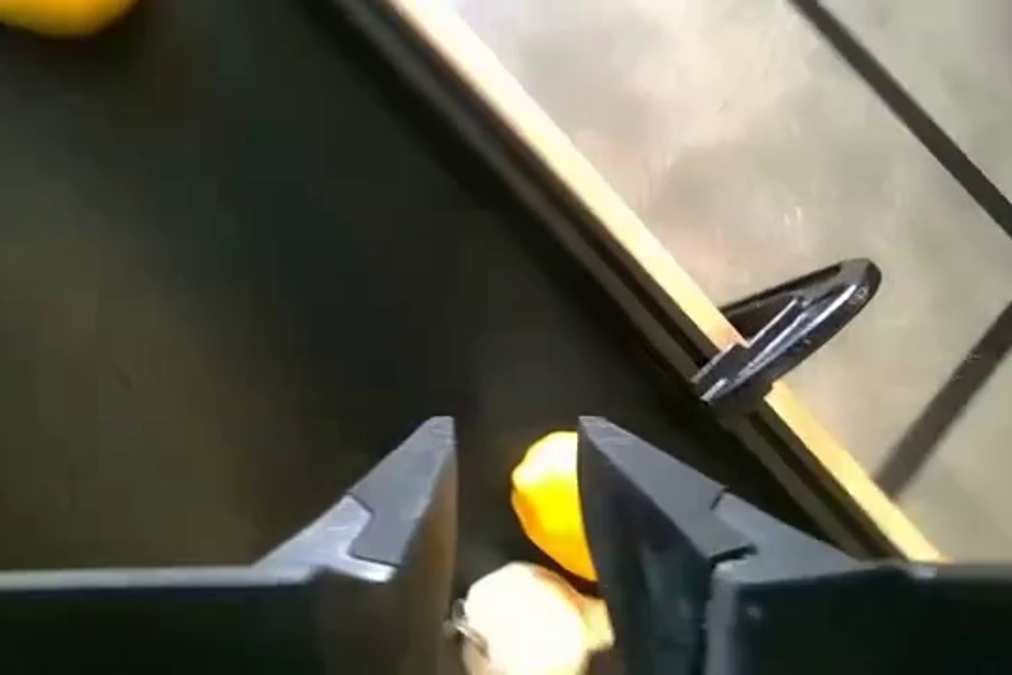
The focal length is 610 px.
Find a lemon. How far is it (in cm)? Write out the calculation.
Pixel: (550, 501)
Edge pixels: (539, 439), (557, 563)
Span in pixels = sqrt((557 - 539)^2 + (563 - 439)^2) = 125 px
Actual span ≈ 4.4 cm
Distance from the camera = focal length * actual span / span in pixels = 610 * 4.4 / 125 = 21.5 cm
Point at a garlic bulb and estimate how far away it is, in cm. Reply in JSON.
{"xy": [523, 619], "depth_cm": 20.2}
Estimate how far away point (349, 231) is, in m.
0.247
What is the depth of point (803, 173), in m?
1.328
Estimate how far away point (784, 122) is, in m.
1.344
